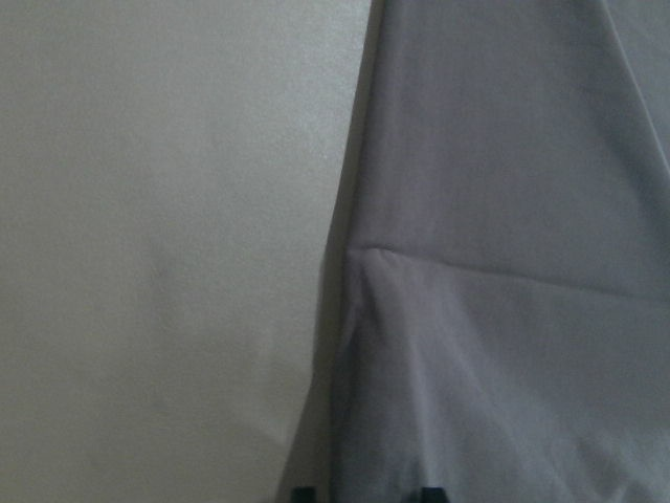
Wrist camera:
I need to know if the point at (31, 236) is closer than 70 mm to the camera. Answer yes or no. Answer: No
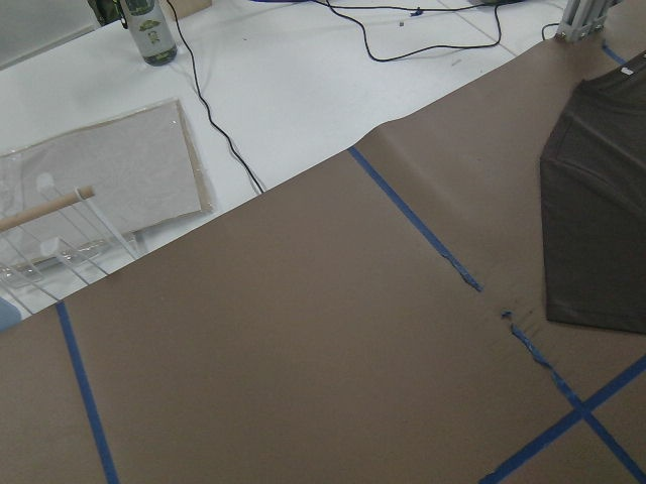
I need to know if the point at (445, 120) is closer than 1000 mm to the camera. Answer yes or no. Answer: Yes
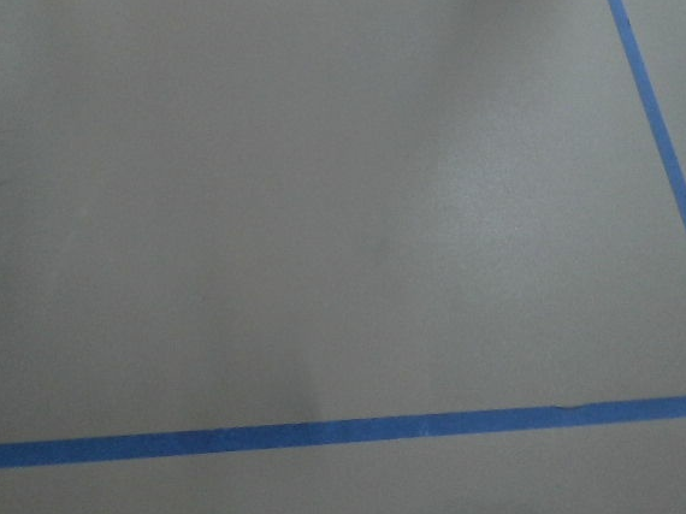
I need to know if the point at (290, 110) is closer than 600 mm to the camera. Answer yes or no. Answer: Yes
